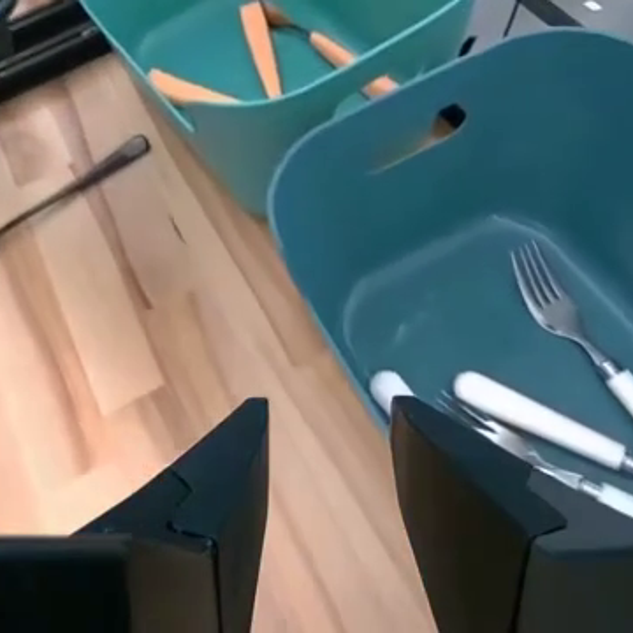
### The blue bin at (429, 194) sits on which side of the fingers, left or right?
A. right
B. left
A

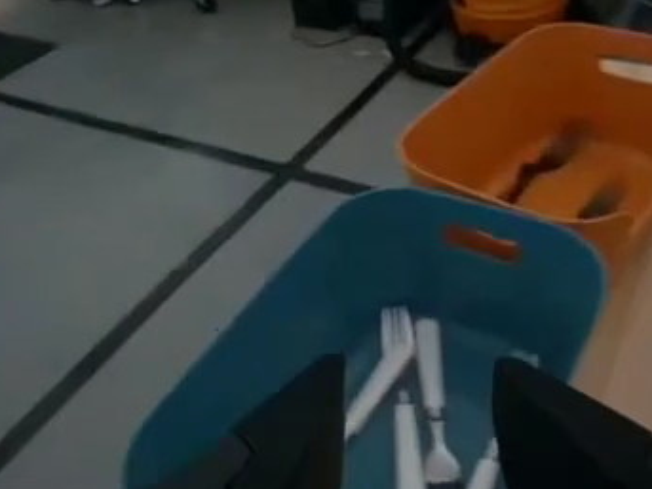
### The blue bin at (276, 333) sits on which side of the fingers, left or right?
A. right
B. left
B

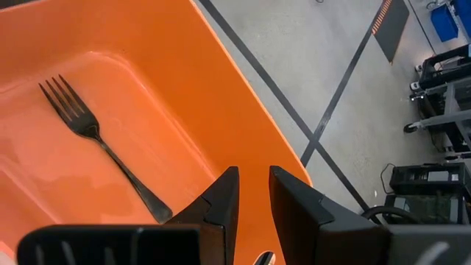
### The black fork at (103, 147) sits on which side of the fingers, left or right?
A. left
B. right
A

